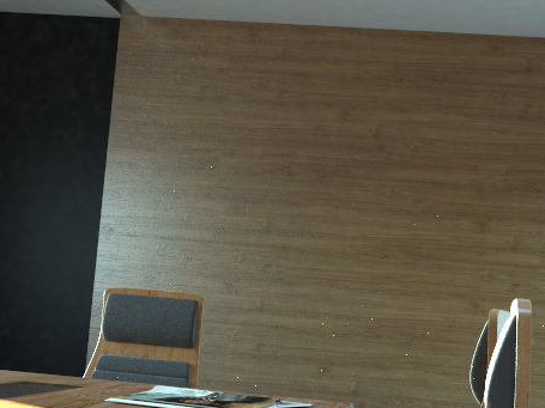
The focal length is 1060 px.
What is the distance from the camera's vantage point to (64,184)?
10127 mm

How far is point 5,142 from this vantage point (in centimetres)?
1029

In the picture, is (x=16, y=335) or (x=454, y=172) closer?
(x=454, y=172)

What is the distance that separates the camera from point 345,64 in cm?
965

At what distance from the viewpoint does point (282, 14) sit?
9.53 m

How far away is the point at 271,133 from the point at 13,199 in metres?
2.53

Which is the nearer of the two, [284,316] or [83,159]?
[284,316]

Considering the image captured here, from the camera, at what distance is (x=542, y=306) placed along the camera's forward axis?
357 inches

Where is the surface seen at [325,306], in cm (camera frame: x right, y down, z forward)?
(47, 92, 942)

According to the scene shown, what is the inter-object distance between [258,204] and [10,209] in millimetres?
2387

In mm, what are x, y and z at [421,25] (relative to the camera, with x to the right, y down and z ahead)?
(1313, -1573, 9388)

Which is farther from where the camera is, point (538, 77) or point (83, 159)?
point (83, 159)

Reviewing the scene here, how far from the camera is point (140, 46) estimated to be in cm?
1003

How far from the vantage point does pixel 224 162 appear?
9.76 meters

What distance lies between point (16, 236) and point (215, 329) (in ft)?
6.97

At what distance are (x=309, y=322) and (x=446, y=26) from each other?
9.45 feet

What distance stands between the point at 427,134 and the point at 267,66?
1.59 metres

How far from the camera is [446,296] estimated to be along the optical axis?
9230 millimetres

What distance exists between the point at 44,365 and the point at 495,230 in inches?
170

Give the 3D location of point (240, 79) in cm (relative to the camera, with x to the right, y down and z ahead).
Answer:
(-29, -113, 982)

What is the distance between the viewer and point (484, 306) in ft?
30.0
